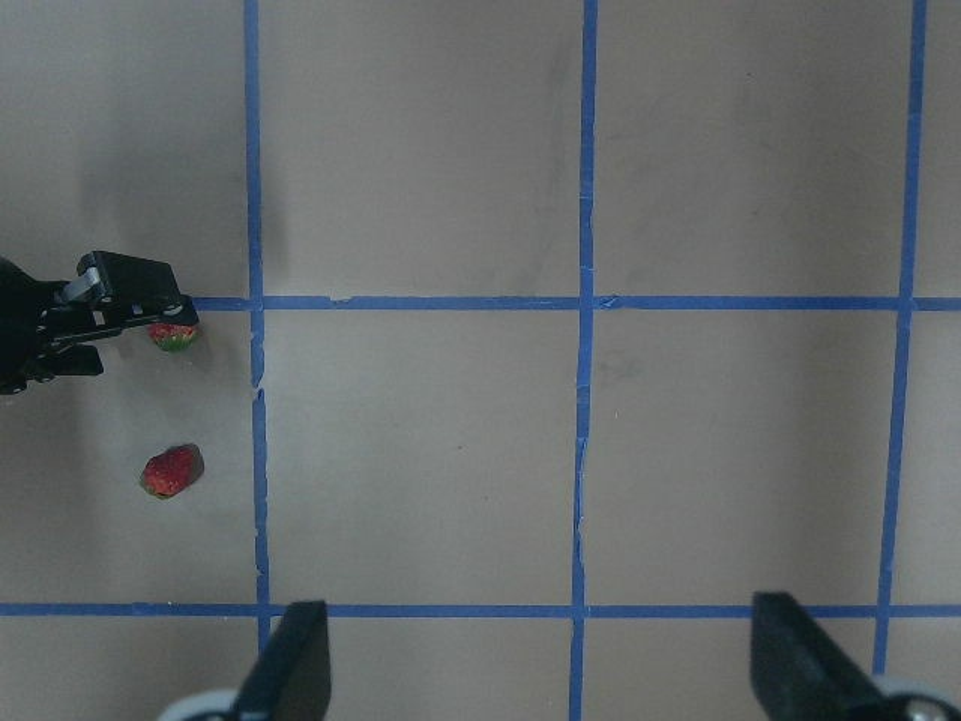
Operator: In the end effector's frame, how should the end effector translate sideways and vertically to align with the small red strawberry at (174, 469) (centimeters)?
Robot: Left: 23.9 cm, down: 5.5 cm.
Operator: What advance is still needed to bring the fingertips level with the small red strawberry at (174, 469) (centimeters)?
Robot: 34.0 cm.
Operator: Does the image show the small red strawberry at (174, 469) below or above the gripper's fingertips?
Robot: Above.
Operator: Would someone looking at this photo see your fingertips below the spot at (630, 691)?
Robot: No.
